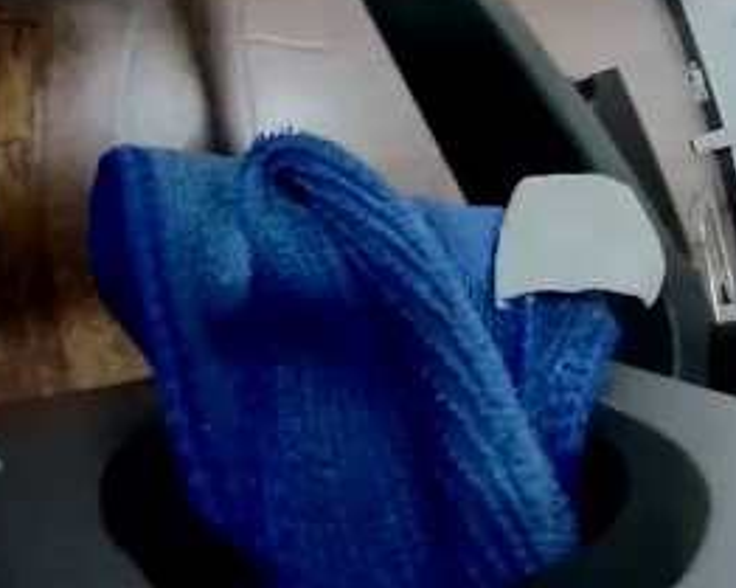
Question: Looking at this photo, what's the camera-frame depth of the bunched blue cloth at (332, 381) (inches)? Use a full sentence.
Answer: Relative to the camera, the bunched blue cloth at (332, 381) sits at a depth of 2.9 inches.

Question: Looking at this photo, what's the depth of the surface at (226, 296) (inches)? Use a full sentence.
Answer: Relative to the camera, the surface at (226, 296) sits at a depth of 2.8 inches.

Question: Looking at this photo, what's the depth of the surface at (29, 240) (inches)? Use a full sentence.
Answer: Relative to the camera, the surface at (29, 240) sits at a depth of 6.0 inches.

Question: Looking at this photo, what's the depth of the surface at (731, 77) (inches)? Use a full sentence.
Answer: Relative to the camera, the surface at (731, 77) sits at a depth of 59.7 inches.

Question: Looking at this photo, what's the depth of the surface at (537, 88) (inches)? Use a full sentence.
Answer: Relative to the camera, the surface at (537, 88) sits at a depth of 4.7 inches.

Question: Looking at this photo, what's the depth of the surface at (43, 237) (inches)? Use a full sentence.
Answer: Relative to the camera, the surface at (43, 237) sits at a depth of 6.1 inches.

